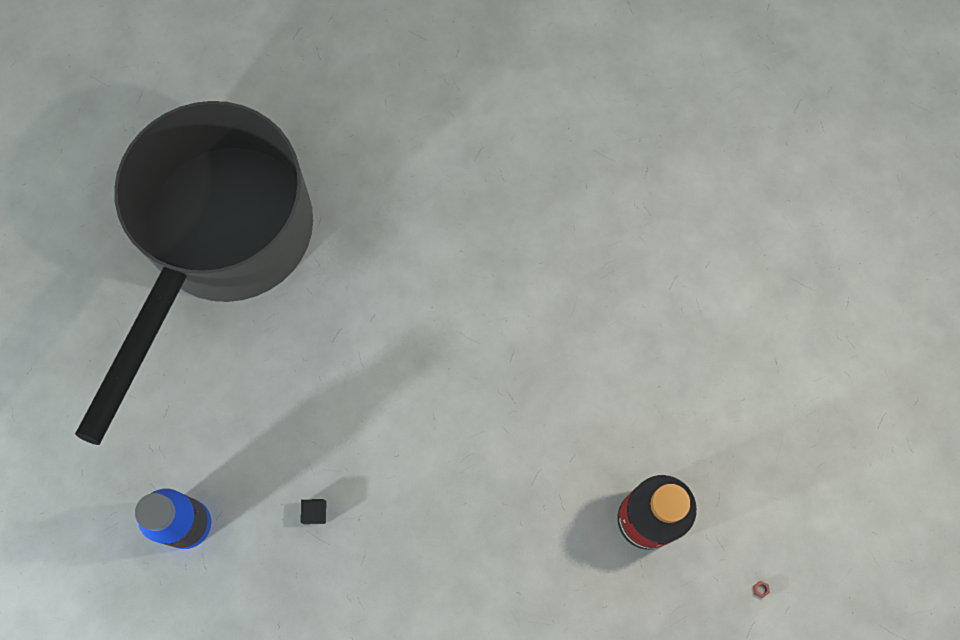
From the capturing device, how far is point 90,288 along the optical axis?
1074 millimetres

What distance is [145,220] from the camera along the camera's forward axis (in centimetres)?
107.7

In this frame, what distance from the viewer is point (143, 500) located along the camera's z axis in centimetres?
91.1

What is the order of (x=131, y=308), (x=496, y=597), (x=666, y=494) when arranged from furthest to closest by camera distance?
(x=131, y=308), (x=496, y=597), (x=666, y=494)

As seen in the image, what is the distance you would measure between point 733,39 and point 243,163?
1.717 ft

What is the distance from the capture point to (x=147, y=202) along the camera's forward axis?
107.9cm

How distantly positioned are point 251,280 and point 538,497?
0.335 m

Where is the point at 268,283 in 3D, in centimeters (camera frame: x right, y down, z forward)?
(-20.3, -3.5, 105.6)

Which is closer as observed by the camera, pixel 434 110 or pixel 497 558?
pixel 497 558

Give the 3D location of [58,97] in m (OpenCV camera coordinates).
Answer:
(-0.434, -0.229, 1.131)

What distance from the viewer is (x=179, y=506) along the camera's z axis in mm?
930

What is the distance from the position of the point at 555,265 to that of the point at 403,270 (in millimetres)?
150

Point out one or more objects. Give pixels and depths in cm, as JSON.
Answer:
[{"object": "pot", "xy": [203, 218], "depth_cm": 109.0}]

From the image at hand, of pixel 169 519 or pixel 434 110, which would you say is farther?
pixel 434 110

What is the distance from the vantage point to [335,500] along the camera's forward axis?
101.8 centimetres

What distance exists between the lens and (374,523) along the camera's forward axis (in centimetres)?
101.2

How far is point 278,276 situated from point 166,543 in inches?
10.67

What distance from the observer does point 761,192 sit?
3.615ft
